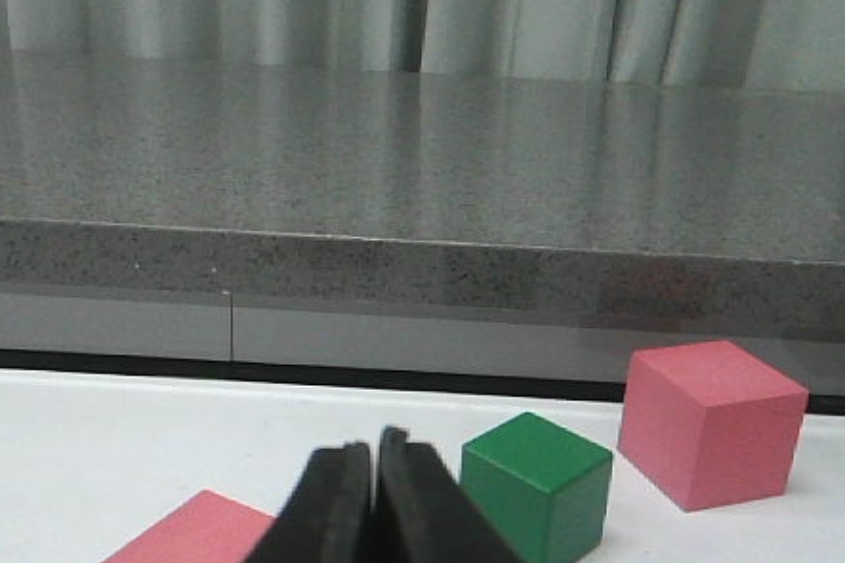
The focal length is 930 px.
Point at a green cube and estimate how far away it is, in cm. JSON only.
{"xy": [533, 476], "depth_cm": 39.4}
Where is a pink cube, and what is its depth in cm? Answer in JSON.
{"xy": [710, 422], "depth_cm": 44.2}
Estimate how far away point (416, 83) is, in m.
1.05
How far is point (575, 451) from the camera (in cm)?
41.4
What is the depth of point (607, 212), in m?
0.59
